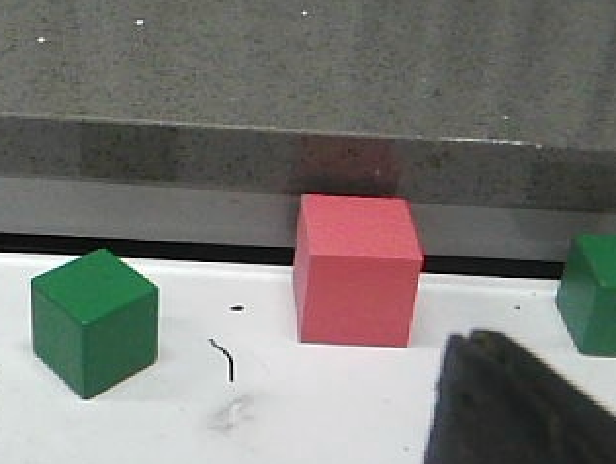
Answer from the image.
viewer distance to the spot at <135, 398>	48.5 cm.
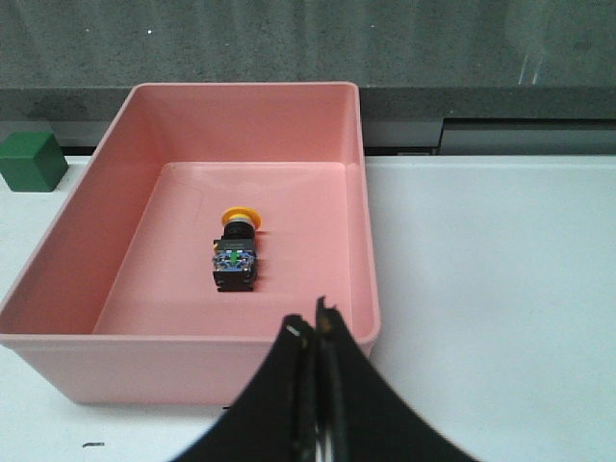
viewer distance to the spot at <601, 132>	55.6 cm.
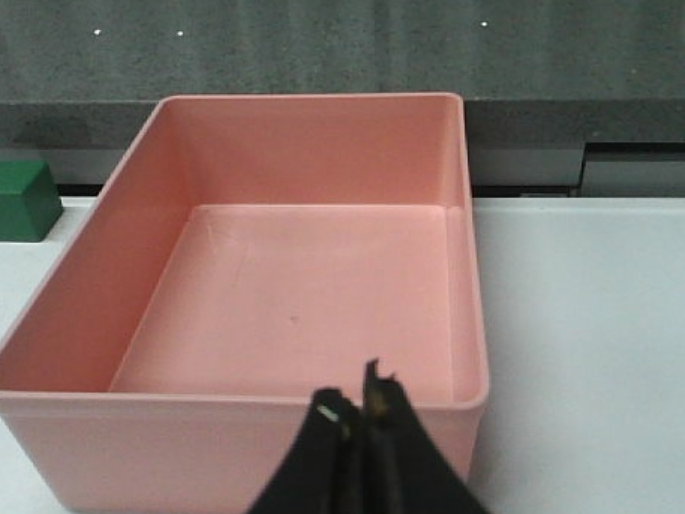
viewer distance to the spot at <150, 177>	55.1 cm.
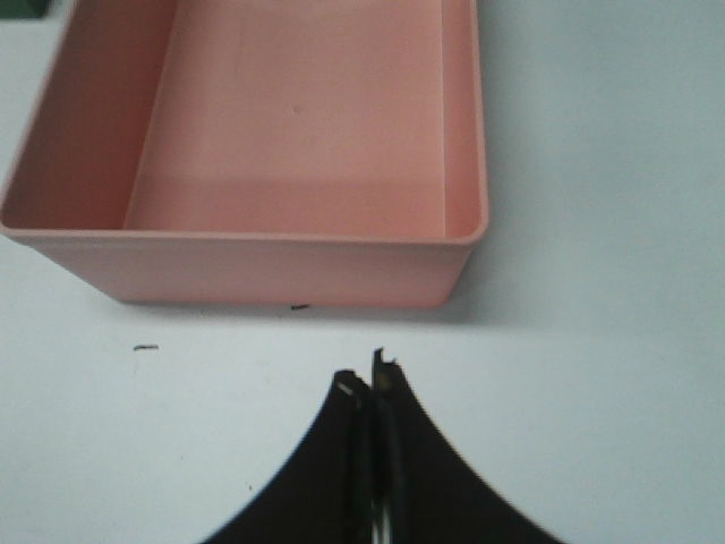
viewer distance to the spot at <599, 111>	41.5 cm.
